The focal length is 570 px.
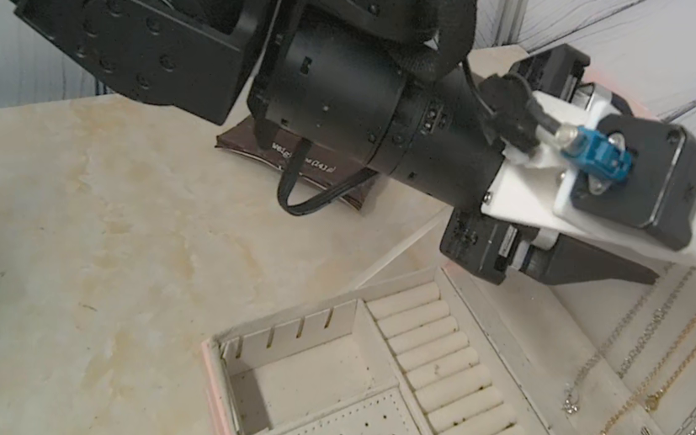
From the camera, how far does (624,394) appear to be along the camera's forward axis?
30.6 centimetres

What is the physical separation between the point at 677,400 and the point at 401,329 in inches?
6.76

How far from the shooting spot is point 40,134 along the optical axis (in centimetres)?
59.1

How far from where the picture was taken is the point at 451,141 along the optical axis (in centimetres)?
22.7

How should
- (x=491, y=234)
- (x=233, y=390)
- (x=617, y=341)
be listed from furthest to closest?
(x=233, y=390) > (x=617, y=341) > (x=491, y=234)

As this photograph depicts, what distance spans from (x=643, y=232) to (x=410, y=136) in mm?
97

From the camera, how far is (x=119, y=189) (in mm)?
549

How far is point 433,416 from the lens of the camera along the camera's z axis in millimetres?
347

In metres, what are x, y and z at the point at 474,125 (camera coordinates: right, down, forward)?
(0.053, -0.035, 0.224)

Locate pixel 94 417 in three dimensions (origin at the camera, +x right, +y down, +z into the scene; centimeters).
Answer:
(-16.3, 12.2, 40.9)

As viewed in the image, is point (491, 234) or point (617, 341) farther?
point (617, 341)

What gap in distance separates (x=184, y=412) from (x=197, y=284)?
102 mm

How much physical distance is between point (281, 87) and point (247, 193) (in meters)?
0.342

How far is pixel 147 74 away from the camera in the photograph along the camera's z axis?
0.703 ft

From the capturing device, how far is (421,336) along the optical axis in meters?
0.383

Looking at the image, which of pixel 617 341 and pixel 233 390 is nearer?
pixel 617 341

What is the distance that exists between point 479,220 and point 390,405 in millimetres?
145

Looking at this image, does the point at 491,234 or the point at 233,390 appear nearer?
the point at 491,234

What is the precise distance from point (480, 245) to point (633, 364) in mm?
126

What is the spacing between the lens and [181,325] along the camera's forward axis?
0.457 metres

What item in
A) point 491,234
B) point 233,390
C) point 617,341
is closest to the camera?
point 491,234

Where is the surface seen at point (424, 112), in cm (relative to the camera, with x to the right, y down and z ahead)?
(3.2, -3.9, 22.2)

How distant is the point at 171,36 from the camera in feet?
0.657
